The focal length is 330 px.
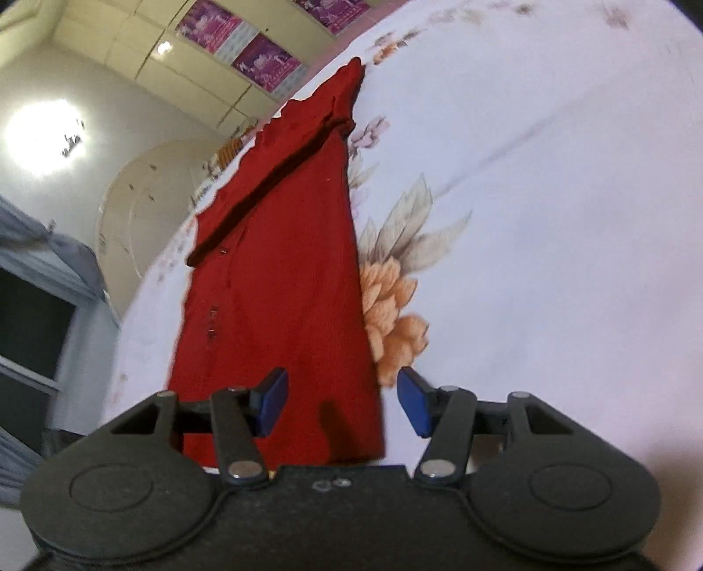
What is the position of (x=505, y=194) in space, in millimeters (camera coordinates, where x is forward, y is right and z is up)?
(153, 85, 56)

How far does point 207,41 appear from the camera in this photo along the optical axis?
181.7 centimetres

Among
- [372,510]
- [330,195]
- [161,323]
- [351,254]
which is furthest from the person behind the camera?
[161,323]

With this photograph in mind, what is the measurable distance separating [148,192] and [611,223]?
2.198 meters

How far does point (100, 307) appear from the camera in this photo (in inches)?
51.98

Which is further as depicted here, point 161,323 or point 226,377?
point 161,323

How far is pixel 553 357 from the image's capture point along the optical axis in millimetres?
109

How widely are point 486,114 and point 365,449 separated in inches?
8.71

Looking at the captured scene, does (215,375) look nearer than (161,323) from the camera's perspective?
Yes

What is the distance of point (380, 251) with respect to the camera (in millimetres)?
210

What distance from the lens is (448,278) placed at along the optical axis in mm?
163

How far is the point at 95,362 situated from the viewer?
122.8 cm

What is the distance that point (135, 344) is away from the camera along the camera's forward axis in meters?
0.734

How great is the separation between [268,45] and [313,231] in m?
2.662

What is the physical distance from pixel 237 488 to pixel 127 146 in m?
2.516

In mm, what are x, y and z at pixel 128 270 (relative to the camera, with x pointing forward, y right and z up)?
(1430, -1133, 151)

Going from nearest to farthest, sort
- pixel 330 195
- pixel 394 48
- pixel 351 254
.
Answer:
pixel 351 254, pixel 330 195, pixel 394 48

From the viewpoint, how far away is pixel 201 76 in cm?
207.1

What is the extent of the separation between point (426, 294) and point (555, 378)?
0.082 m

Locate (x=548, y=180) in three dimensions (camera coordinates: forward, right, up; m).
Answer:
(0.136, 0.103, 0.061)

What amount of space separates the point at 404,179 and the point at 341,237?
0.064 meters

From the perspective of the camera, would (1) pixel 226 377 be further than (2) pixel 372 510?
Yes

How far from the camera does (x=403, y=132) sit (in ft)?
0.810
